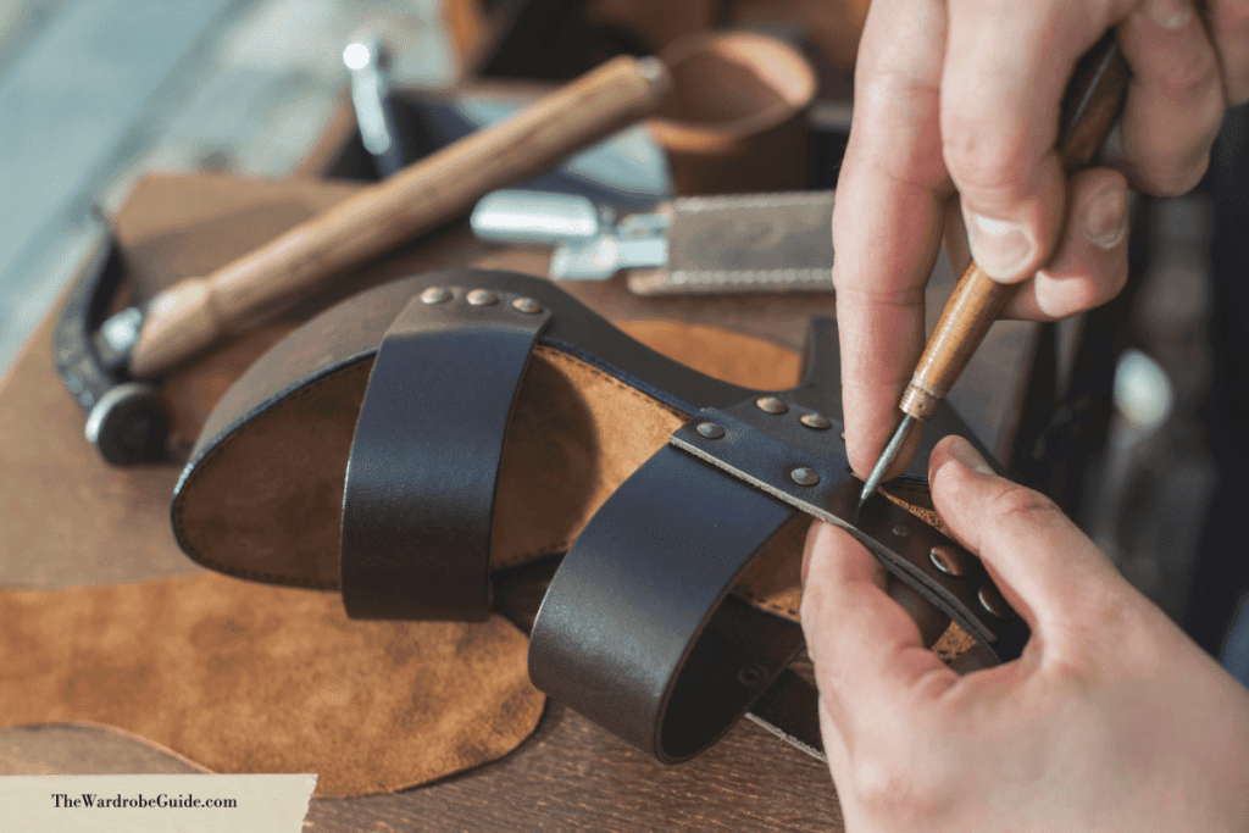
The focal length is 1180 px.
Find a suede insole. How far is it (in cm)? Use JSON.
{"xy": [529, 489], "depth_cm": 31.7}
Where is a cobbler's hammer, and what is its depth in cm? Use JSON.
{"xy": [315, 256], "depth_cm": 40.4}
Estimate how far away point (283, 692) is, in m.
0.295
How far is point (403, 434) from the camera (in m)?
0.271
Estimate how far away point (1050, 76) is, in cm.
22.8
